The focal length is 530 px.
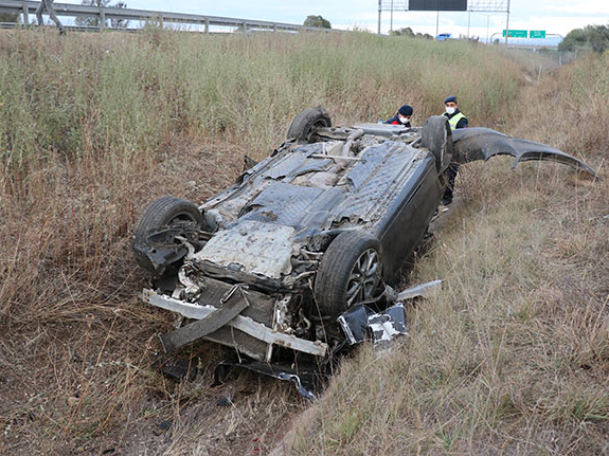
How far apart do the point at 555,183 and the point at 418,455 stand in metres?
5.02

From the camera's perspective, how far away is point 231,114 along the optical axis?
8197mm

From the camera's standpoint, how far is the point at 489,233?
5.44 meters

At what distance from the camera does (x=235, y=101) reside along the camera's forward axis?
8.49m

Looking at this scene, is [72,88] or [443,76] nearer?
[72,88]

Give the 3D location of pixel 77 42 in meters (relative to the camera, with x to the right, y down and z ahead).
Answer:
(-3.63, -2.97, 8.62)

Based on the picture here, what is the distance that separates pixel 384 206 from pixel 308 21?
32.3 meters

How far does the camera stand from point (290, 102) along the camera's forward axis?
870 centimetres

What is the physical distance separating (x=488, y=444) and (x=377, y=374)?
882mm

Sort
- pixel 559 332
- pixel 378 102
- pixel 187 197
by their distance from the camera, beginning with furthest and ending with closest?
pixel 378 102, pixel 187 197, pixel 559 332

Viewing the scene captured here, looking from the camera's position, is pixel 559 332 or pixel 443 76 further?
pixel 443 76

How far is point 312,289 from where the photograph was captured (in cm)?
374

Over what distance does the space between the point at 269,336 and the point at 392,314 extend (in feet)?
3.13

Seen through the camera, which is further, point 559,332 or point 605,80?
point 605,80

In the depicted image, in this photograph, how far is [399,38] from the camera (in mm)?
17981

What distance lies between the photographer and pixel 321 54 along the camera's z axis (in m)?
11.3

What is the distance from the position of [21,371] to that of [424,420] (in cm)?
289

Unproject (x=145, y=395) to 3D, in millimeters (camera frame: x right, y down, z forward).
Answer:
(-1156, 1218, 3906)

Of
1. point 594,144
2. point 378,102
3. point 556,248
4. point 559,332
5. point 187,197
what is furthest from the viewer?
point 378,102

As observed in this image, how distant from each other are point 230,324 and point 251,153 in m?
4.18

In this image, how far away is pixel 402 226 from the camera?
4666 millimetres

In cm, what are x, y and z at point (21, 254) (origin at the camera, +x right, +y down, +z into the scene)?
(-229, 21, 437)

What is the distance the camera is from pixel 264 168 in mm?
5376
